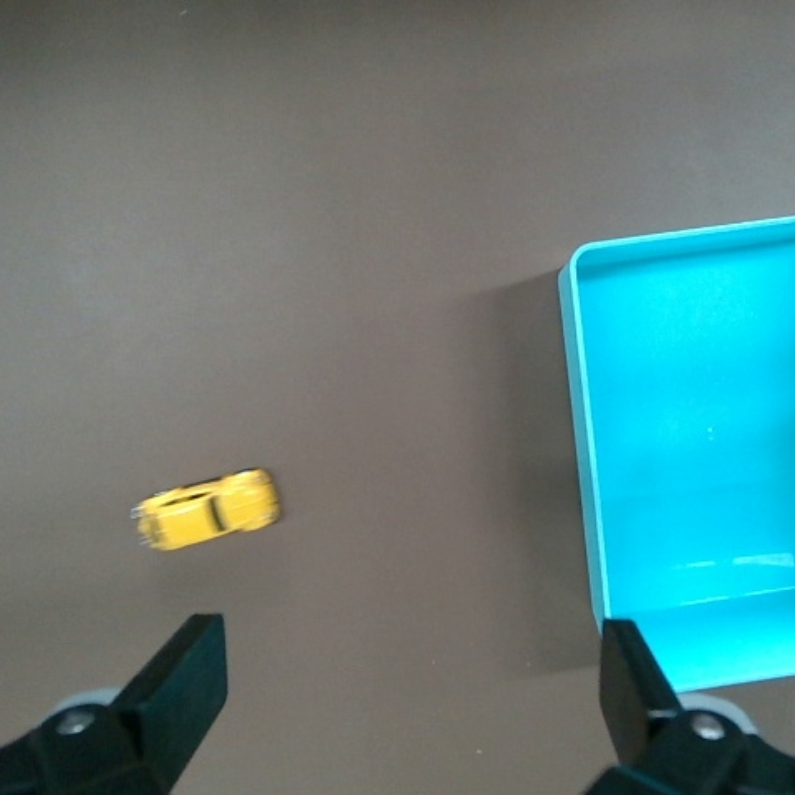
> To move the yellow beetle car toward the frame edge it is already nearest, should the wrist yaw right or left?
right
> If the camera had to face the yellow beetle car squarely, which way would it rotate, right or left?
left
